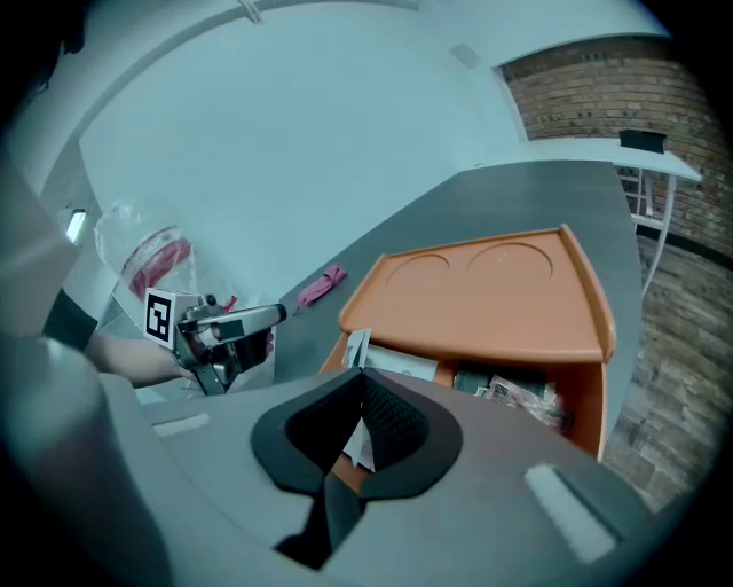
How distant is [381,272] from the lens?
24.7 cm

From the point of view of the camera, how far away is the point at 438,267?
195mm

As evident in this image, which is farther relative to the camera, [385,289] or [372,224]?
[372,224]

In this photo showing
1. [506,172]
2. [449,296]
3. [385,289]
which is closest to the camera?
[449,296]

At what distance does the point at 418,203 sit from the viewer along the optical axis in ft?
2.232

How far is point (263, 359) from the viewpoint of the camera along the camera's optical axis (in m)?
0.236

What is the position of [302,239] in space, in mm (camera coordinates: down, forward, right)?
(-191, 637, -241)

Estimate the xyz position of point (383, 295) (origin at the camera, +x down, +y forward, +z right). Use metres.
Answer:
(0.009, 0.212, 0.023)

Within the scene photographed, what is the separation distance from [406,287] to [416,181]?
76.5 cm

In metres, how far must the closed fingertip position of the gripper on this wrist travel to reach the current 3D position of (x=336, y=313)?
0.271

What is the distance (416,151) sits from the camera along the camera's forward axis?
2.246ft

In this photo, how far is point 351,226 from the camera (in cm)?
69.3

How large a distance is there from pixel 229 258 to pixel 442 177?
106.8cm

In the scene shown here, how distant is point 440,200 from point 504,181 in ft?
0.777

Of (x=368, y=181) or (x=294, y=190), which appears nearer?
(x=294, y=190)

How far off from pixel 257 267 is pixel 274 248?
10.3 cm

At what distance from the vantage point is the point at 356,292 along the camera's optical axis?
0.226m

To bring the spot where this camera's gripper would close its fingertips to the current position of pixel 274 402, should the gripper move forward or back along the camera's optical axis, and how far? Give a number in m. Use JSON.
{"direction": "back", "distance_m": 0.047}

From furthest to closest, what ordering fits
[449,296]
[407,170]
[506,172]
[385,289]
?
1. [407,170]
2. [506,172]
3. [385,289]
4. [449,296]

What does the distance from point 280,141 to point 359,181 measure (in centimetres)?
34.2

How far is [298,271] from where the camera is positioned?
672mm

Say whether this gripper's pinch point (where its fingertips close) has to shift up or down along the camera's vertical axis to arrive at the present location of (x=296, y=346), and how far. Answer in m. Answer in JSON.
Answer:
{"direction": "down", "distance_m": 0.079}

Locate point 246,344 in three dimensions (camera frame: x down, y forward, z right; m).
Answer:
(0.085, 0.222, -0.176)

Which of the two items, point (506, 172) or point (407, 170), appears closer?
point (506, 172)

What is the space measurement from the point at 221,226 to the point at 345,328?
25.08 inches

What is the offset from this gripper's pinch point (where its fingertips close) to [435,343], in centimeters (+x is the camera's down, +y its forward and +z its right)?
(-0.7, 2.6, 6.6)

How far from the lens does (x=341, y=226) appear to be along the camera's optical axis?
2.225 ft
